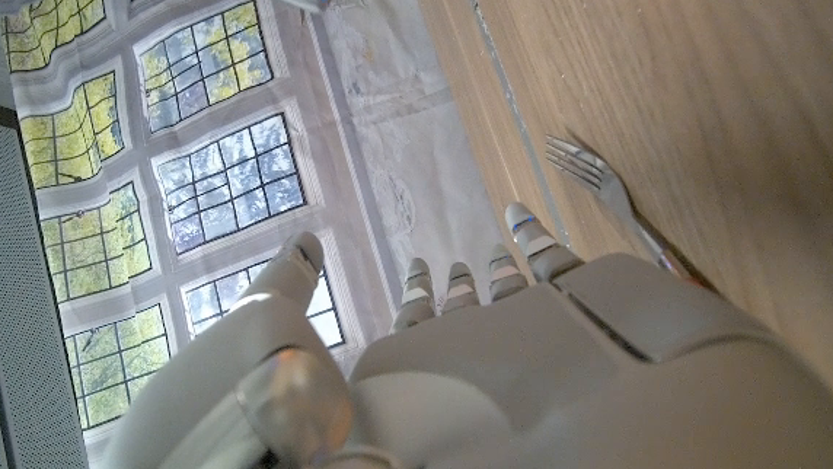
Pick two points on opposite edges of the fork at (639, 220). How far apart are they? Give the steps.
Real size ≈ 12.4 cm
Edge pixels: (550, 135), (709, 287)
Apparent size = √((709 - 550)² + (287 - 135)²) = 220 px
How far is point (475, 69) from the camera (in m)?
0.370
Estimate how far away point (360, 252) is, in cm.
55.1
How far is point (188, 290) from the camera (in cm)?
58.9
